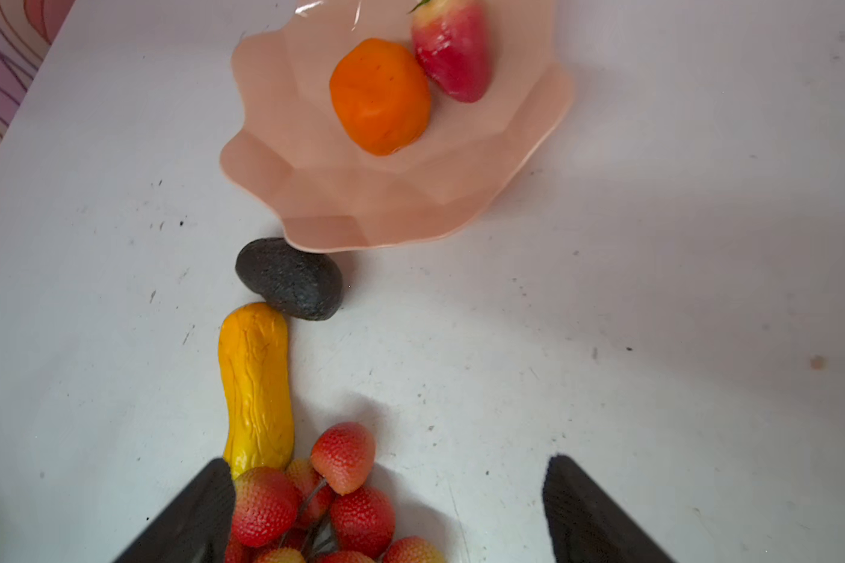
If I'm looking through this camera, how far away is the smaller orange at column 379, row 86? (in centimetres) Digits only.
28.4
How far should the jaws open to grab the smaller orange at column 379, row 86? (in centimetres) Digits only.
6.8
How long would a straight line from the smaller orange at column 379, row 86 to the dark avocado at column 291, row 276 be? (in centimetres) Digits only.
13.9
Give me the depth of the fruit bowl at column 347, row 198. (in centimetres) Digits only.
31.7
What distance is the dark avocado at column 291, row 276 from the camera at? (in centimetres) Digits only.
28.0
